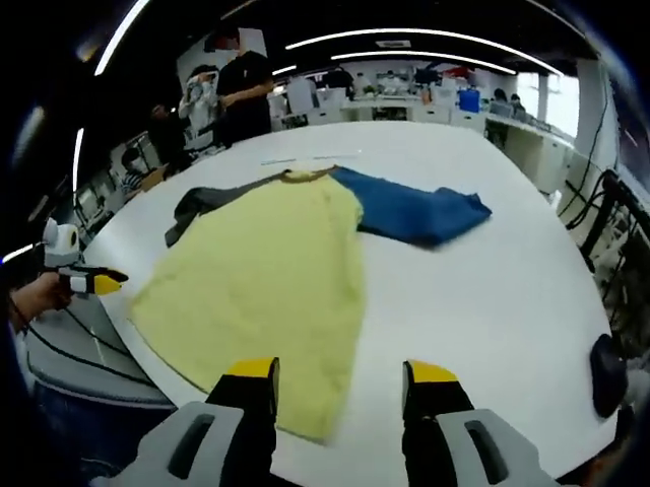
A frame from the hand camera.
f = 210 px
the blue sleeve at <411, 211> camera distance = 27.1 cm
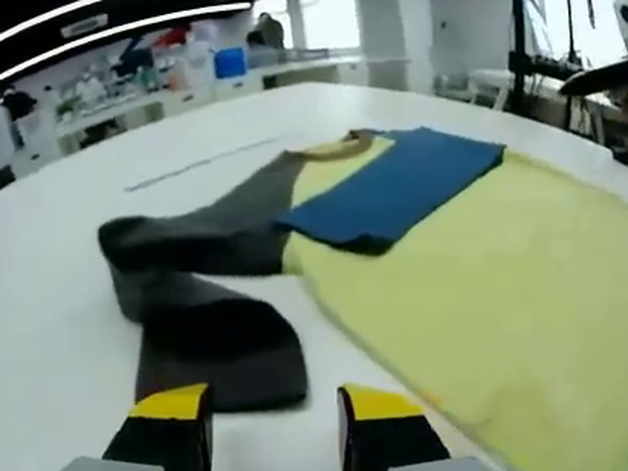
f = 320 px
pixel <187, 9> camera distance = 488.9 cm
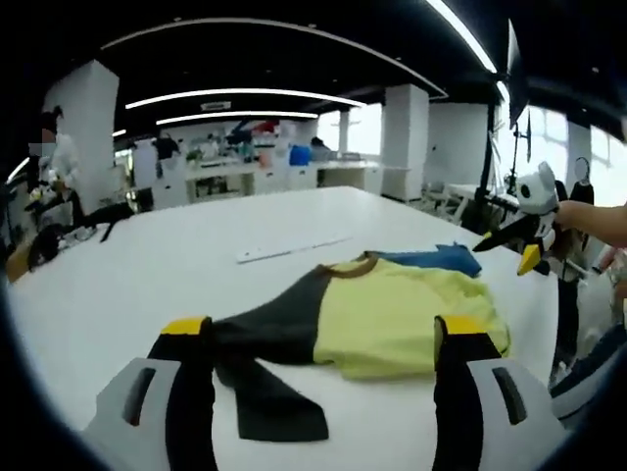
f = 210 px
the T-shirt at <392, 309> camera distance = 29.9 cm
